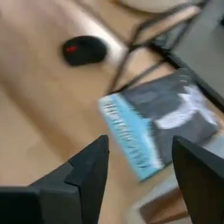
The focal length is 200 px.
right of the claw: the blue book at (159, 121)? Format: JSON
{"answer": true}
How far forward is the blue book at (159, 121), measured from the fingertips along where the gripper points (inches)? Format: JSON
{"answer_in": 9.6}
